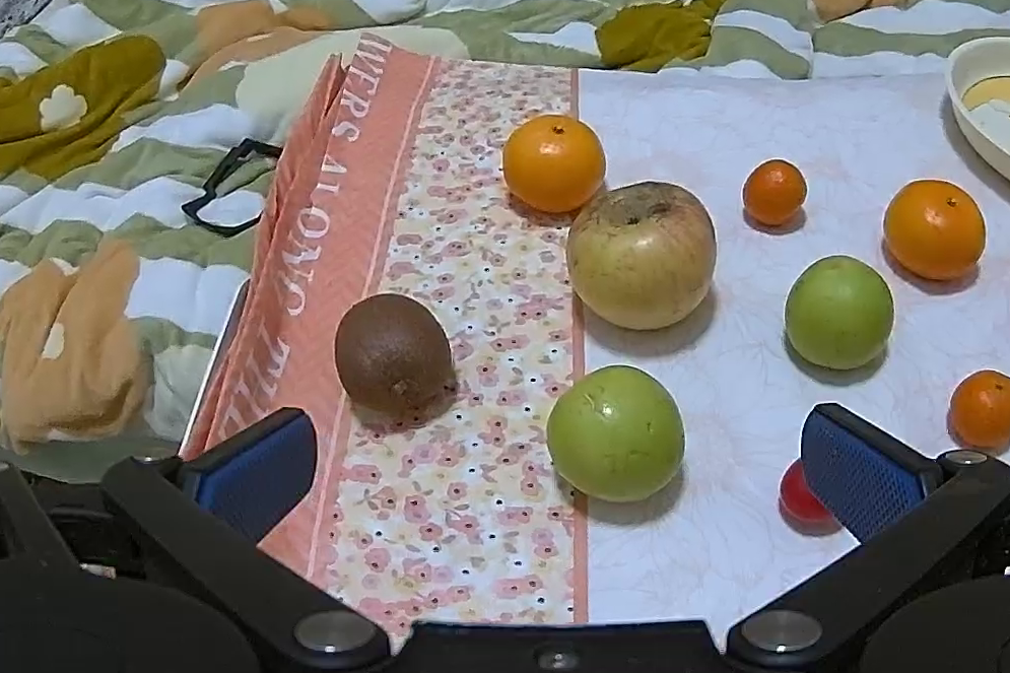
Which way, right or left in the camera view, would the green apple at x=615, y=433 need to slide to close the horizontal gap with the kiwi?
left
If a depth image from this camera shows near things brighter, would the green apple appear brighter than the tangerine at x=553, y=159?
yes
To list the green apple after the kiwi when naming things across the image from one edge to the other, which edge, left or right, do you begin at?
left
Treating the picture as a map oriented with north at the top, which is further south: the green apple or the tangerine at x=553, y=159?
the green apple
If y coordinates were measured upward from the bottom edge of the photo, which of the tangerine at x=553, y=159 or the green apple would have the smaller y?
the green apple
